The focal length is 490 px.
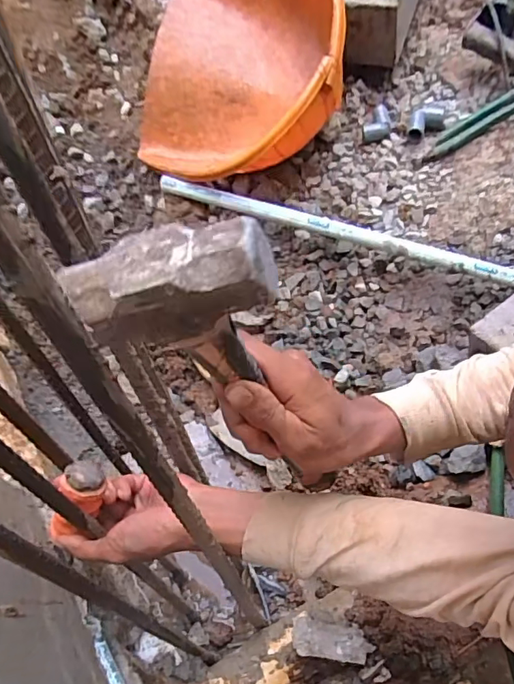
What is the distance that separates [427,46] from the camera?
1.203m

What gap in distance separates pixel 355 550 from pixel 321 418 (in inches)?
4.26

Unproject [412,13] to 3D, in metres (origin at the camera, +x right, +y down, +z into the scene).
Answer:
(0.364, -0.674, 1.221)

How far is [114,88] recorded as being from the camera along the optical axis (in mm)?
1391

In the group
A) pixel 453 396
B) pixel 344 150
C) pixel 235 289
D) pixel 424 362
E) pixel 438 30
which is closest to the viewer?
pixel 235 289

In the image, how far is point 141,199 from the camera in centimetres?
112.8

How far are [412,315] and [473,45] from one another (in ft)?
1.887

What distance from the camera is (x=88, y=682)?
0.381m

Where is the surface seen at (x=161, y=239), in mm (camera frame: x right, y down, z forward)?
(-38, -41, 258)

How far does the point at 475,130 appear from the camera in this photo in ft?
3.361

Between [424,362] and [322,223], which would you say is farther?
[322,223]

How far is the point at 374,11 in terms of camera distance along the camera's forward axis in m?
1.089

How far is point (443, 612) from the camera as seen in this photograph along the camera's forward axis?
0.973ft

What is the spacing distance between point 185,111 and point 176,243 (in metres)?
0.955

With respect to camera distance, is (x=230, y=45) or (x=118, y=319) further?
(x=230, y=45)

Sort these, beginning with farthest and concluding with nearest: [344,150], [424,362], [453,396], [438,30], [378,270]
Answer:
1. [438,30]
2. [344,150]
3. [378,270]
4. [424,362]
5. [453,396]

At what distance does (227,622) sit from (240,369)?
1.774ft

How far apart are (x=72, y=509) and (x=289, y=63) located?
98.5cm

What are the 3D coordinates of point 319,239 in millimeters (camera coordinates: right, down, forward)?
(133, -174, 985)

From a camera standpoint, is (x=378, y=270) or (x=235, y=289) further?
(x=378, y=270)

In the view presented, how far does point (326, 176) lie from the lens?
1.056 meters

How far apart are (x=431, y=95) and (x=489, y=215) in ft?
1.076

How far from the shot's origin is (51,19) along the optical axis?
1519mm
